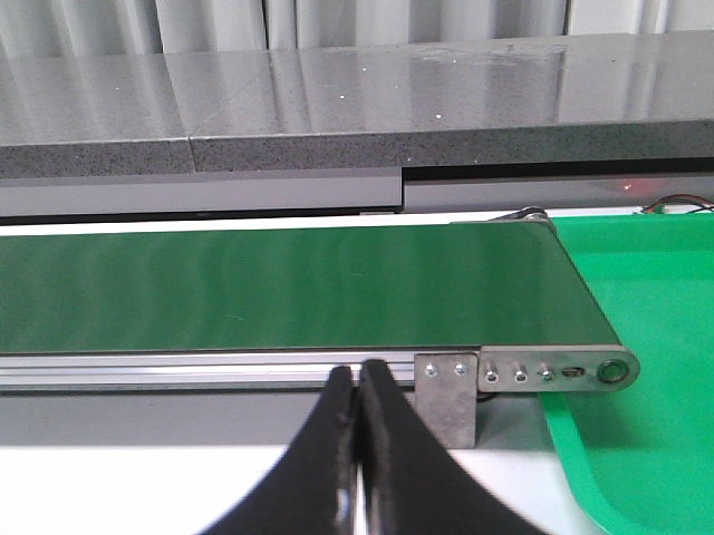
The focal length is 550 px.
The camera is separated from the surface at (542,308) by 0.319 meters.
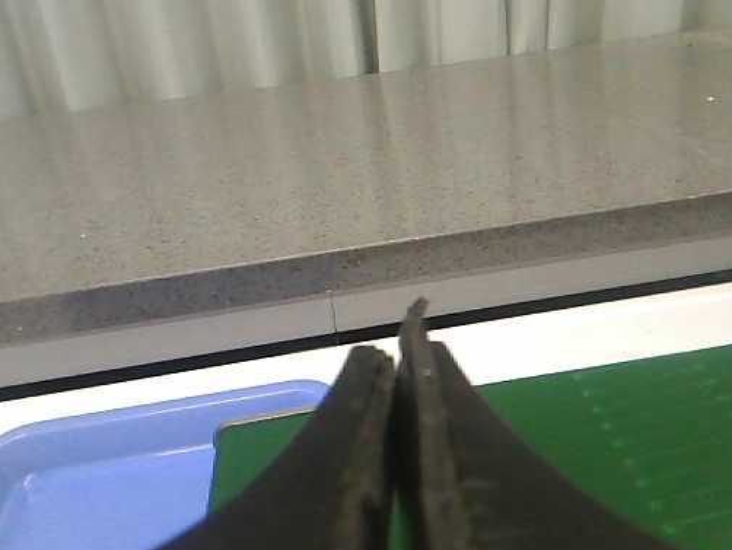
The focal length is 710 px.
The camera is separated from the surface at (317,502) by 0.074 meters.
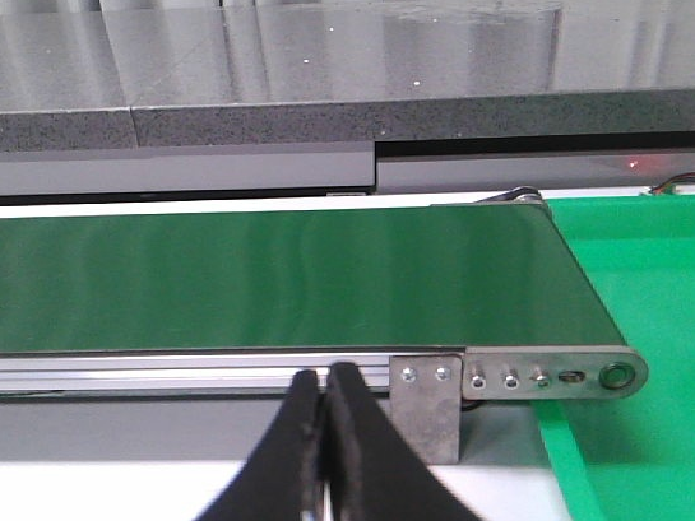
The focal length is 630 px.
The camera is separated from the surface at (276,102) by 0.566 meters.
